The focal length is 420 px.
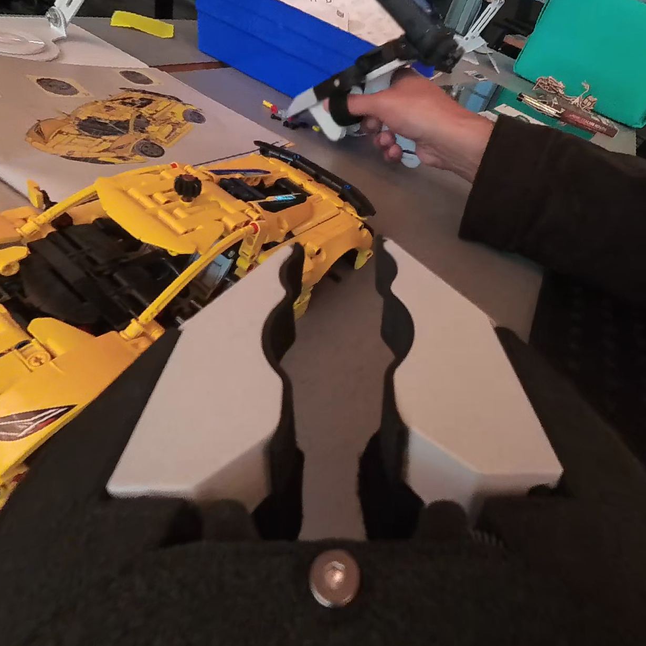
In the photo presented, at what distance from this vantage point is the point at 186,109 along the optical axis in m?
0.43

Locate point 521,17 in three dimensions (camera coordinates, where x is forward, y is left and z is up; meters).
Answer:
(3.365, -1.737, 2.682)

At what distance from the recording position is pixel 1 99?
312 millimetres

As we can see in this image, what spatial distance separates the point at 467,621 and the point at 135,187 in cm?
21.8

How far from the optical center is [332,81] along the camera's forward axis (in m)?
0.39

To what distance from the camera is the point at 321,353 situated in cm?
25.9

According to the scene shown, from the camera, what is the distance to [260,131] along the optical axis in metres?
0.44

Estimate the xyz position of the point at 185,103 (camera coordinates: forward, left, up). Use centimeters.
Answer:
(43.8, 14.6, 23.6)

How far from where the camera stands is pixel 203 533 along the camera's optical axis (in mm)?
69

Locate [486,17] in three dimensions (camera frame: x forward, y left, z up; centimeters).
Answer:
(132.8, -56.0, 105.5)

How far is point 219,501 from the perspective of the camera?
6.7cm

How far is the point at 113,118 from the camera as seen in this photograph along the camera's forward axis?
0.36m

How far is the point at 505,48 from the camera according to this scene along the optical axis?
234.9cm

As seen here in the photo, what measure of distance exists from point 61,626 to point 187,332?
5.4cm
